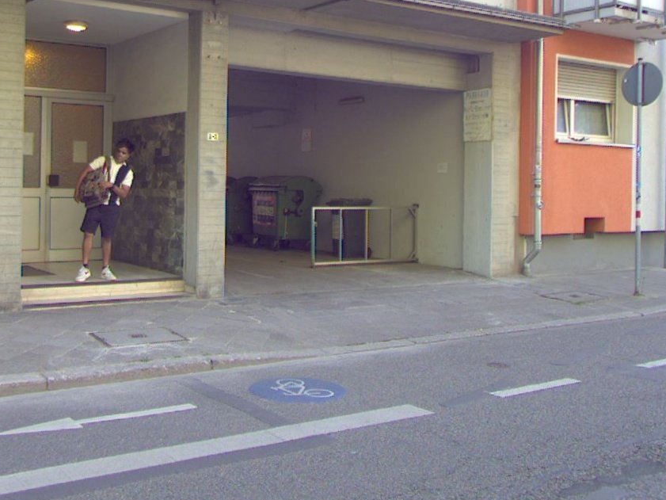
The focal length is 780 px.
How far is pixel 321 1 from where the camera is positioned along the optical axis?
990 cm

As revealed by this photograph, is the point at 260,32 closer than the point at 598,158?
Yes

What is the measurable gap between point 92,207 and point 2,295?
152 cm

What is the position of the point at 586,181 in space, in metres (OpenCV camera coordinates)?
(4.15, -1.13, 13.95)

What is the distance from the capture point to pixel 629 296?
1135 centimetres

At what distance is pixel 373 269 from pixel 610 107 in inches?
231

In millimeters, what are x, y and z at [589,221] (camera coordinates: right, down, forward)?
(4316, -520, 14395)

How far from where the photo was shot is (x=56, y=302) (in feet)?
26.9

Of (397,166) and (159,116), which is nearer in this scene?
(159,116)

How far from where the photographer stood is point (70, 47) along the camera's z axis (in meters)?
10.6

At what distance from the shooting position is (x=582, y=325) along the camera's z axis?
30.4ft

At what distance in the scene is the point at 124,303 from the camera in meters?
8.46

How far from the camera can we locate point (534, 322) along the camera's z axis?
9.39m

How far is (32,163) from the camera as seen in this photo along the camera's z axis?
10311 millimetres

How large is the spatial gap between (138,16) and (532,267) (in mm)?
7492

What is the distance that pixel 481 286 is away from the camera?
11.3 meters

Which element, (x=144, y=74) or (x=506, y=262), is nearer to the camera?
(x=144, y=74)

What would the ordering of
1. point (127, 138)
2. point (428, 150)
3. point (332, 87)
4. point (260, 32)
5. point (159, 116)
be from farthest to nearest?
point (332, 87), point (428, 150), point (260, 32), point (159, 116), point (127, 138)

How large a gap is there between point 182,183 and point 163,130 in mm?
2608

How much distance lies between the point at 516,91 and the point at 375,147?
2.84m

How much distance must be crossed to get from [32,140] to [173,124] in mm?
2330

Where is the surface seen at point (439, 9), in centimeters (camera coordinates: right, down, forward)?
(138, -305, 1042)

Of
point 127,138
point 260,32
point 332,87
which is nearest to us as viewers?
point 127,138
